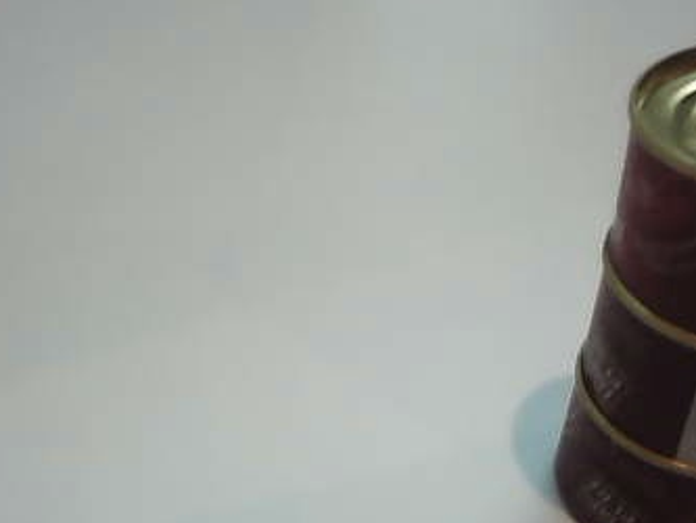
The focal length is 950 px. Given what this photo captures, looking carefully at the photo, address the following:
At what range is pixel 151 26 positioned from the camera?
1.483 feet

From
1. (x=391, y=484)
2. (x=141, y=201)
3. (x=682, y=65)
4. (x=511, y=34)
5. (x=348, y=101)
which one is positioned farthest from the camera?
(x=511, y=34)

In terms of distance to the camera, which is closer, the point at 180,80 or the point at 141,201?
the point at 141,201

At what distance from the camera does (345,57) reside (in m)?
0.428

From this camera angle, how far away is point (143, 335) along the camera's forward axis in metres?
0.282

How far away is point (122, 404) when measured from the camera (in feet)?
0.851

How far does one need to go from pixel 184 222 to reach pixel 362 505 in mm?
135

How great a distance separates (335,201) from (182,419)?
0.370ft

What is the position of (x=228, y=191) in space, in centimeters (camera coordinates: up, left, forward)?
(2.5, 4.3, 34.3)

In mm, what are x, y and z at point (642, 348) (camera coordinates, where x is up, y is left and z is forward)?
(-17, -58, 186)

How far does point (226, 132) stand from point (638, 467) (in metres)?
0.227

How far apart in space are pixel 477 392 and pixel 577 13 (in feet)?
0.873

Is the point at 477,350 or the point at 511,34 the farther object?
the point at 511,34

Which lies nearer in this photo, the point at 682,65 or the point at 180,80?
the point at 682,65

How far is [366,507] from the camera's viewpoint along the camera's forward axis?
231 mm

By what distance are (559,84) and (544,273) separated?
132 mm

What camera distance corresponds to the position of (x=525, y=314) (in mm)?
290

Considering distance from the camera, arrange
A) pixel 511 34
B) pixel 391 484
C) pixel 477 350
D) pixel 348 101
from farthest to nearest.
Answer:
1. pixel 511 34
2. pixel 348 101
3. pixel 477 350
4. pixel 391 484

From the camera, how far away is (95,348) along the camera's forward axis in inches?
10.92

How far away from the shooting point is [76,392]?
0.263 metres

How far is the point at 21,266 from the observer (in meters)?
0.308

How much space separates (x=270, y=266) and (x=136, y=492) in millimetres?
97

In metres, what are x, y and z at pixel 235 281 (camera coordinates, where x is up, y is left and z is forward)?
(-0.006, 0.036, 0.303)
